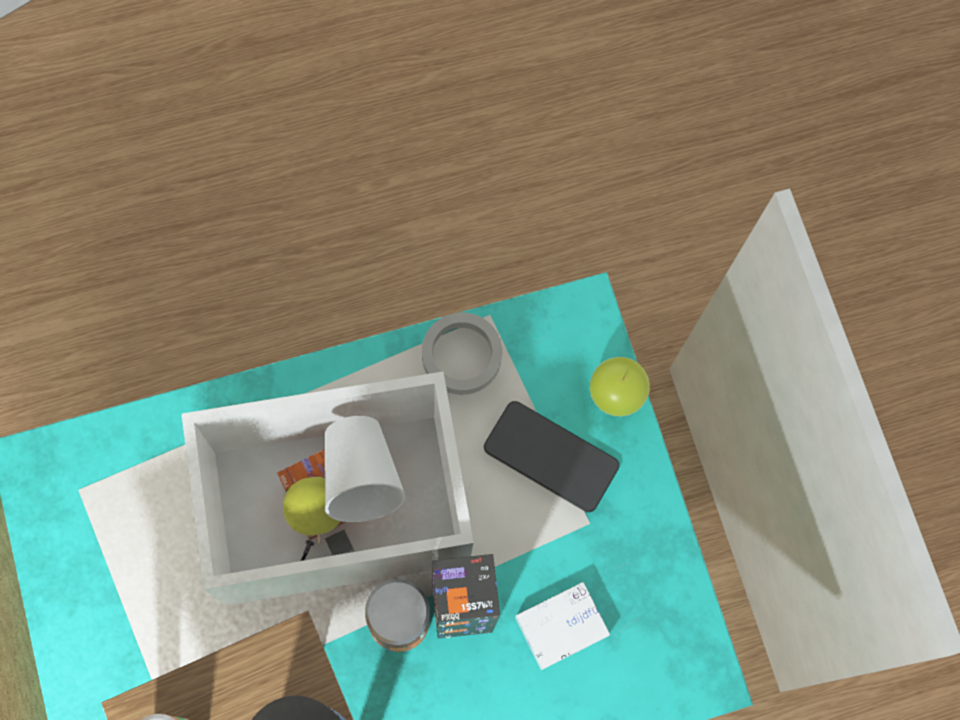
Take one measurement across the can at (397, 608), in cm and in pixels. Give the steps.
True size: about 8.1 cm
Endpoints: (397, 579), (397, 651)
Size in the image = 651 - 579 = 72 px
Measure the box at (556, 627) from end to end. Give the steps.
True size: about 9.1 cm
Endpoints: (528, 642), (596, 608)
Size in the image = sqrt((596 - 528)^2 + (642 - 608)^2) = 76 px
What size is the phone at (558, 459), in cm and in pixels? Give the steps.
True size: about 15.9 cm
Endpoints: (496, 424), (607, 488)
Size in the image = sqrt((607 - 496)^2 + (488 - 424)^2) = 128 px
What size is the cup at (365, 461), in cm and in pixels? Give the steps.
True size: about 12.1 cm
Endpoints: (365, 416), (365, 520)
Size in the image = 520 - 416 = 104 px
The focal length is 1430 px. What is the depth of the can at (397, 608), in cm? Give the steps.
Depth = focal length * true size / size in the image = 1430 * 8.1 / 72 = 160.9 cm
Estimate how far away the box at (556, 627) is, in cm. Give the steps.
Depth = focal length * true size / size in the image = 1430 * 9.1 / 76 = 171.2 cm
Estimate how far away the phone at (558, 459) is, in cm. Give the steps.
Depth = focal length * true size / size in the image = 1430 * 15.9 / 128 = 177.6 cm
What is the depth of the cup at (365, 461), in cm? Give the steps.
Depth = focal length * true size / size in the image = 1430 * 12.1 / 104 = 166.4 cm
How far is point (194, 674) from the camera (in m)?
1.464
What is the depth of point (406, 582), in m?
1.636
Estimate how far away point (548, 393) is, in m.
1.816
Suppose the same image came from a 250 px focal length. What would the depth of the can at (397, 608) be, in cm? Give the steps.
Depth = focal length * true size / size in the image = 250 * 8.1 / 72 = 28.1 cm
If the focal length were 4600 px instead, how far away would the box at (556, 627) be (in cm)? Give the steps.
Depth = focal length * true size / size in the image = 4600 * 9.1 / 76 = 550.8 cm
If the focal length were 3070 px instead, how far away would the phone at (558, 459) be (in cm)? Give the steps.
Depth = focal length * true size / size in the image = 3070 * 15.9 / 128 = 381.4 cm
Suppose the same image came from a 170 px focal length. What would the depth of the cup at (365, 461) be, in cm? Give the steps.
Depth = focal length * true size / size in the image = 170 * 12.1 / 104 = 19.8 cm
